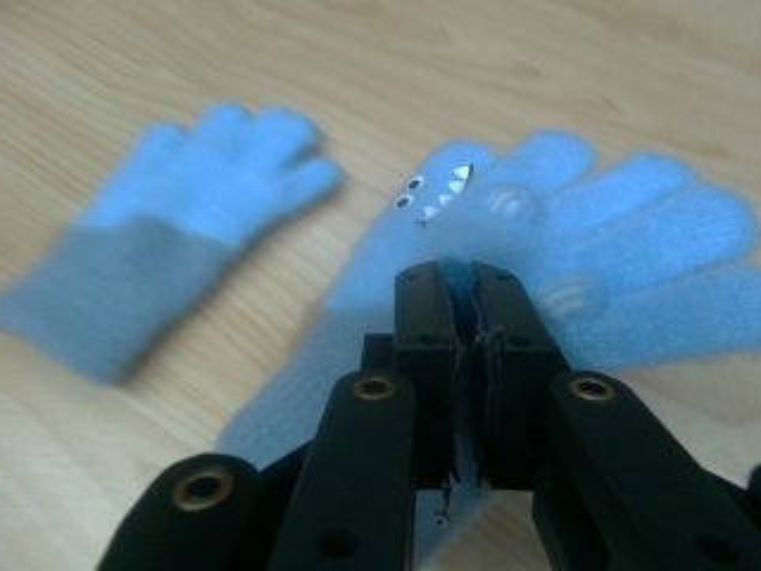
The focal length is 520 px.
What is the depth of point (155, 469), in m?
0.161
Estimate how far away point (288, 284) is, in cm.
19.0
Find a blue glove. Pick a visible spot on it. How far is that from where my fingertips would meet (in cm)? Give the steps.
Where the fingertips would meet: at (441, 315), depth ~ 11.2 cm
Blue glove: at (208, 184), depth ~ 19.9 cm
Ahead = object depth - fingertip depth = 19.9 - 11.2 = 8.7 cm
Right of the fingertips ~ -8.3 cm
Down from the fingertips ~ -4.5 cm
Total distance = sqrt(ahead**2 + right**2 + down**2) = sqrt(8.7**2 + (-8.3)**2 + (-4.5)**2) = 12.8 cm
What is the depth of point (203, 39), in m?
0.257
